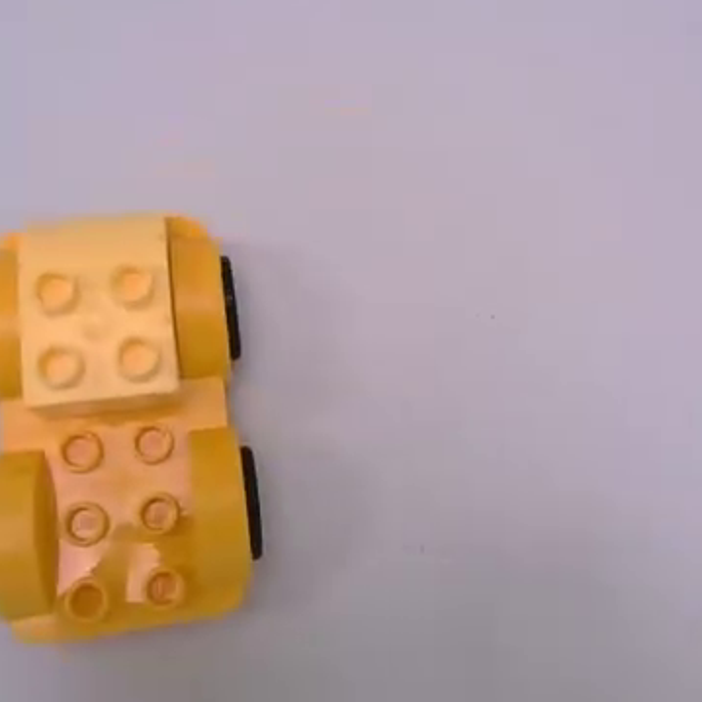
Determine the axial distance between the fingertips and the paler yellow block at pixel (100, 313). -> 7.8 centimetres
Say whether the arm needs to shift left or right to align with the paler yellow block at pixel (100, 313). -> left
